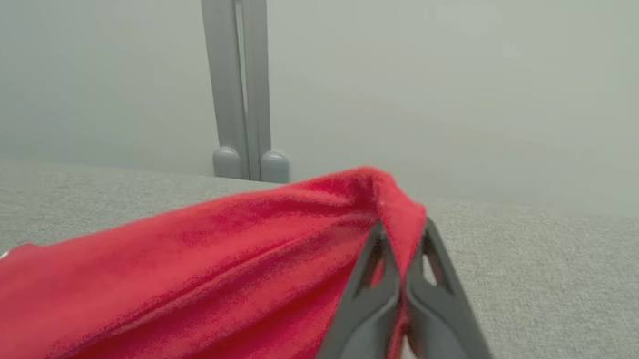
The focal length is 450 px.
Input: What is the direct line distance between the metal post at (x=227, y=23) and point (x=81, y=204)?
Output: approx. 331 mm
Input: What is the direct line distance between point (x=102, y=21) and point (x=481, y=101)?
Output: approx. 491 mm
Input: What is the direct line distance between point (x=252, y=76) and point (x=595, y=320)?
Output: approx. 496 mm
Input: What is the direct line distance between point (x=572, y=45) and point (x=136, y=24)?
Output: approx. 540 mm
